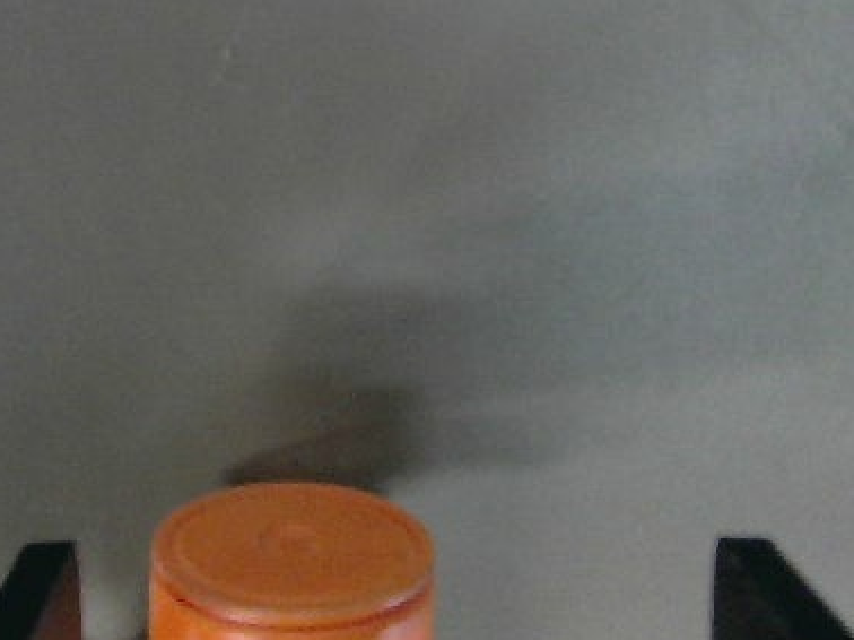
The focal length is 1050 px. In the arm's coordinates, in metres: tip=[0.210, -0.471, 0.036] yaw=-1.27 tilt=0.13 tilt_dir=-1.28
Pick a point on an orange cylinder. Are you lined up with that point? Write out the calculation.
Orange cylinder: pixel (288, 584)
Where the gripper would land: (375, 491)
Error right in the image ≈ -0.018 m
Error up in the image ≈ -0.006 m
Image right, in the arm's axes = (cos(yaw), sin(yaw)) = (cos(-1.27), sin(-1.27)) = (0.296, -0.955)
Image up, in the arm's axes = (-sin(yaw), cos(yaw)) = (0.955, 0.296)
Move = error right * image right + error up * image up = -0.018 * (0.296, -0.955) + (-0.006) * (0.955, 0.296) = (-0.011, 0.015) m
Target = tip + move = (0.210, -0.471) + (-0.011, 0.015) = (0.199, -0.456) m
Length of the move = sqrt((-0.011)^2 + 0.015^2) = 0.019 m
Lined up (within 0.02 m)? 0.019 < 0.02, so yes
